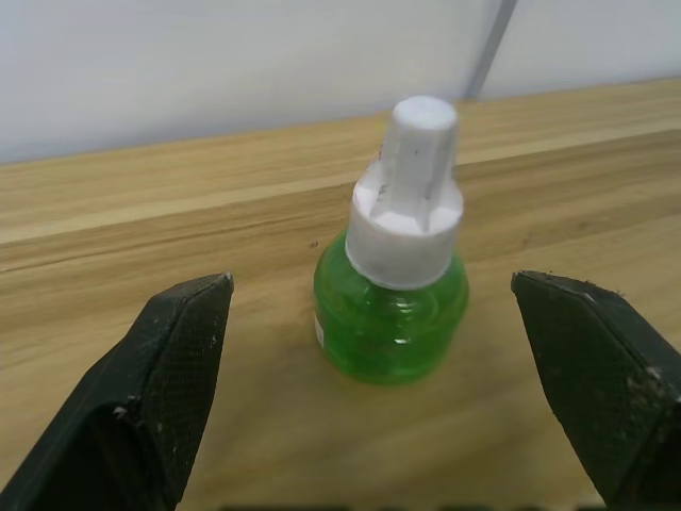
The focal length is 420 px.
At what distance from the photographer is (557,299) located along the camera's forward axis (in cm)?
8.2

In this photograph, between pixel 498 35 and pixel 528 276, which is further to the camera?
pixel 498 35

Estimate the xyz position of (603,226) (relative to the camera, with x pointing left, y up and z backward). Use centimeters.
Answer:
(-11.1, 1.0, -17.3)

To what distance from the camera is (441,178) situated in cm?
7.7

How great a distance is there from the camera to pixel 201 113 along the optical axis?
8.21 inches

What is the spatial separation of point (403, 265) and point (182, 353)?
4.5 centimetres

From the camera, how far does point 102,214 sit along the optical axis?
166mm

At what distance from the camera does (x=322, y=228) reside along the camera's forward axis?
0.542 feet

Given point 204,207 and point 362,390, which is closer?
point 362,390

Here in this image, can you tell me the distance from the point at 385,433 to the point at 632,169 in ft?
0.59

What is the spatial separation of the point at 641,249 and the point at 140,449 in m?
0.18

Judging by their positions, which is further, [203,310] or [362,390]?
[362,390]

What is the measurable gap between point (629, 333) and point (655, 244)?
13.1cm

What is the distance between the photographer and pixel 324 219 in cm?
16.8

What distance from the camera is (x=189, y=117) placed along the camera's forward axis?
0.683 feet

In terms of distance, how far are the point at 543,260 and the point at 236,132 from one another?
0.16 metres

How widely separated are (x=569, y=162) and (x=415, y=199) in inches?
6.51

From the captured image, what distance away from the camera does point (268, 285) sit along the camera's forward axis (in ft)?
0.48

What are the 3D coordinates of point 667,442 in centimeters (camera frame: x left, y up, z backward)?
(-4.6, -2.7, -5.8)

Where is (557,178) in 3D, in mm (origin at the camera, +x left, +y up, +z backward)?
(-103, 34, -196)

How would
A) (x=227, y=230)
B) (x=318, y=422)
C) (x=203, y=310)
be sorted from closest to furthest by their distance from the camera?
(x=203, y=310) → (x=318, y=422) → (x=227, y=230)

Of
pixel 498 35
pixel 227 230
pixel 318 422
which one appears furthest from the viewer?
pixel 498 35

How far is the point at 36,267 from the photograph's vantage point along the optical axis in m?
0.15
